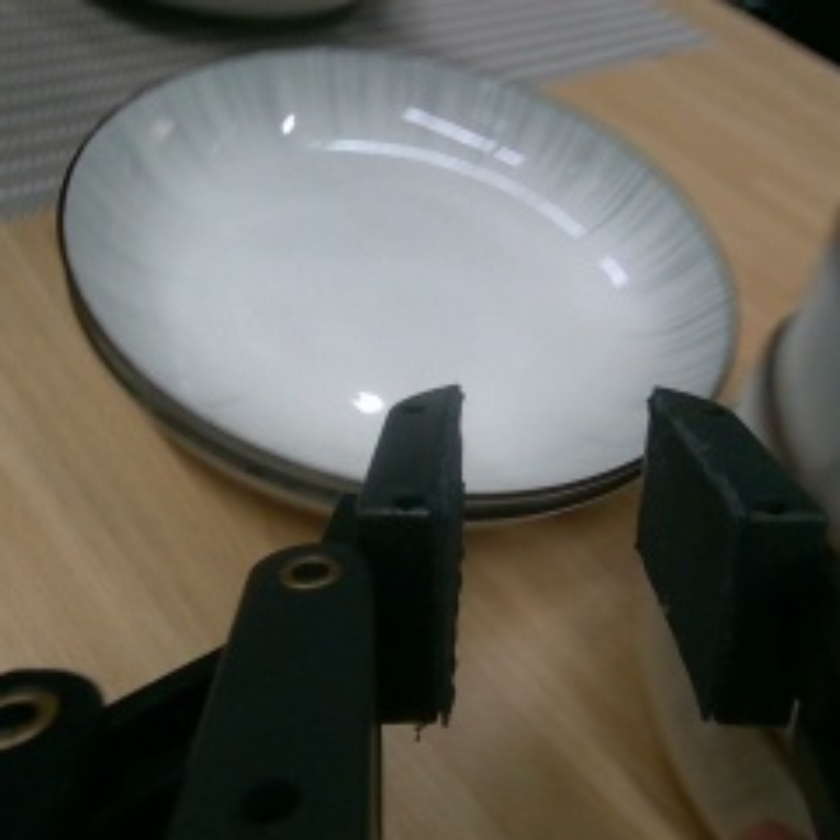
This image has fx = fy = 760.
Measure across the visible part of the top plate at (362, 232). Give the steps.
Actual size ≈ 17.1 cm
Edges: (63, 252), (733, 312)
Apparent size = √((733 - 63)² + (312 - 252)²) = 673 px
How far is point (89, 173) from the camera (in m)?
0.191
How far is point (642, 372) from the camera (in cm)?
21.9
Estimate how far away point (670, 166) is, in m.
0.348
